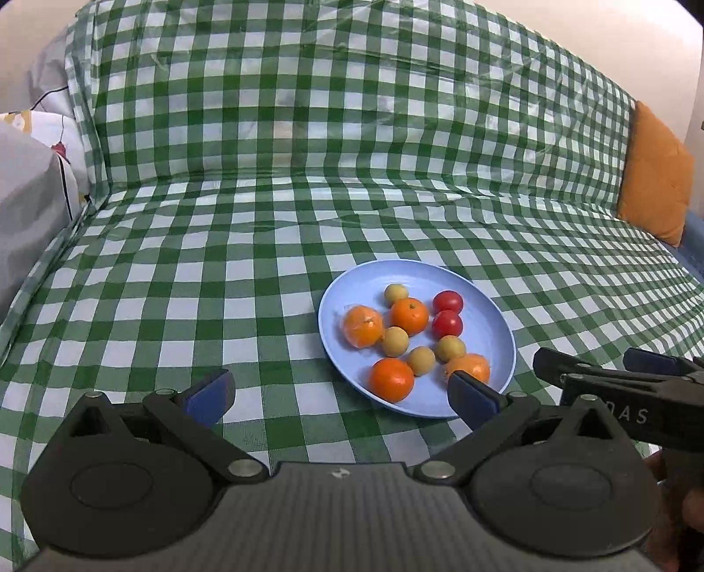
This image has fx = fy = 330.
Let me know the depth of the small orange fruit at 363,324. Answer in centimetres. 29.0 centimetres.
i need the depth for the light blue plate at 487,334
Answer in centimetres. Its depth is about 32.9 centimetres.
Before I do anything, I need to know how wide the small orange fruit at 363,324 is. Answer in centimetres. roughly 3.8 centimetres
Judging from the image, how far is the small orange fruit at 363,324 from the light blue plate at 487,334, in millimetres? approx 145 millimetres
